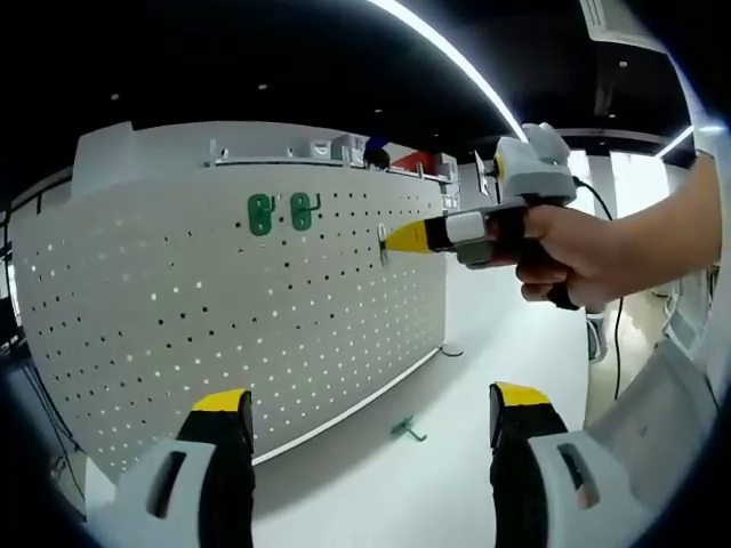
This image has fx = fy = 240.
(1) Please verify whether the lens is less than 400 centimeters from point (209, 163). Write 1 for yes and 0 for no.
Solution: 1
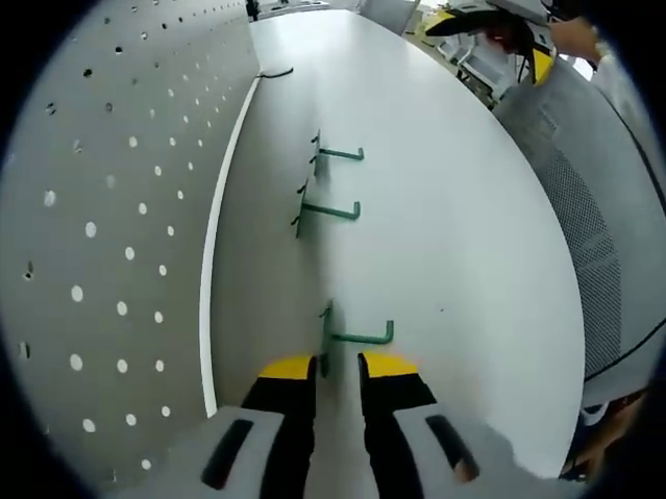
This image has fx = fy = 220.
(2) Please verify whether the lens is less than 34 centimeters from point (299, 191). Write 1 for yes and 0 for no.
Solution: 1
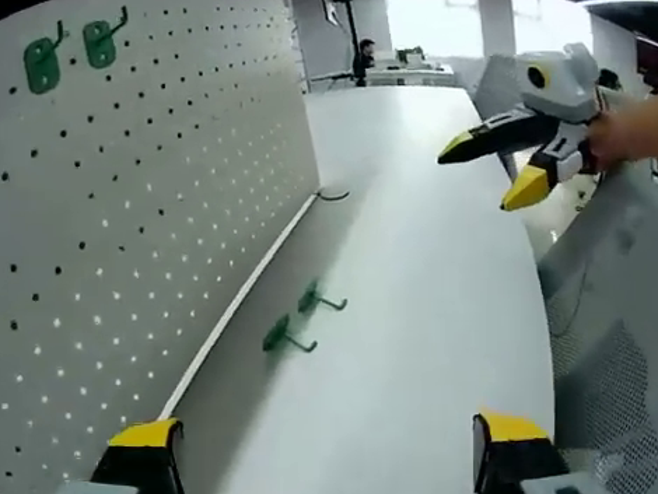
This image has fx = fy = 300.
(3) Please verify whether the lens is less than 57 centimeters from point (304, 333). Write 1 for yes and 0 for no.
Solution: 1
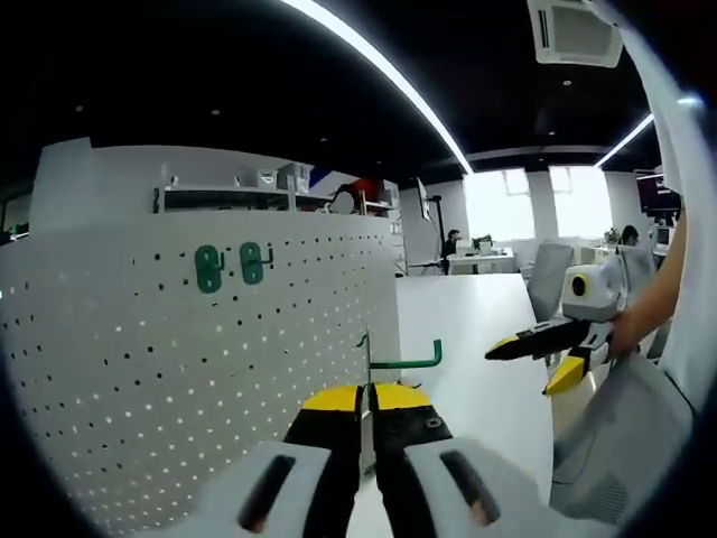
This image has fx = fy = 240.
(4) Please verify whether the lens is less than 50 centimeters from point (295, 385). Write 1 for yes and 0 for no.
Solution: 1
